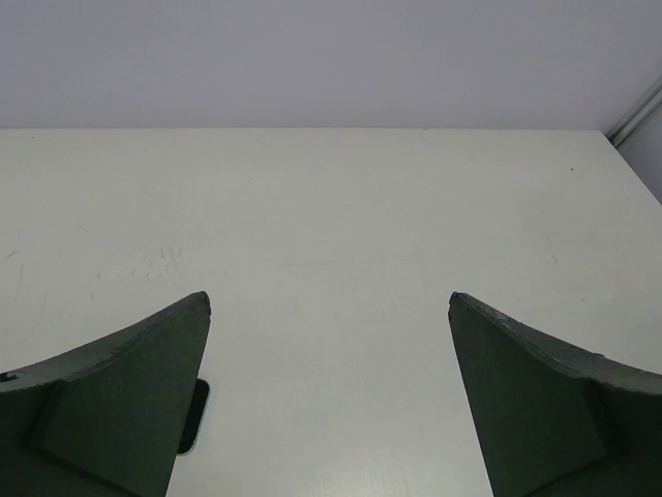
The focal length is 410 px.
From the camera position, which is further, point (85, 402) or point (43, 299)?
point (43, 299)

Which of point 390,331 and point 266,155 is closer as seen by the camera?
point 390,331

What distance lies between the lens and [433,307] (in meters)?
0.509

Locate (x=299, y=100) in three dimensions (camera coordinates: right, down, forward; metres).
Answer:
(-0.051, -0.233, 0.614)

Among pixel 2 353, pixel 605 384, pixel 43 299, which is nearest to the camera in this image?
pixel 605 384

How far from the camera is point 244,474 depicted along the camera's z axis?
372 mm

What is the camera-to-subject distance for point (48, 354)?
39.8 cm

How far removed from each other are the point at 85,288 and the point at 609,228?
0.757 m

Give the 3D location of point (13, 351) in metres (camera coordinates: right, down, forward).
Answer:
(-0.314, 0.095, 0.394)

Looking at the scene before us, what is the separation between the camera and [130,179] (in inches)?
21.11

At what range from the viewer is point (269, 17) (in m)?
0.504

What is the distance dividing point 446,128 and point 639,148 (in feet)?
1.344

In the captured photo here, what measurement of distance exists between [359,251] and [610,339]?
352mm

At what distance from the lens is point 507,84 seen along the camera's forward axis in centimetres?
67.2

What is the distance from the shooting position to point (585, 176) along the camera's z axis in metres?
0.719

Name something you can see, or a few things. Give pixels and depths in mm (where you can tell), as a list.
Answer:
- phone [193, 414]
- white table [341, 207]: 575 mm

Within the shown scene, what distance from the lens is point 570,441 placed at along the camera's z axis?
0.073 m

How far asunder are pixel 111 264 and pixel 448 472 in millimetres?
429
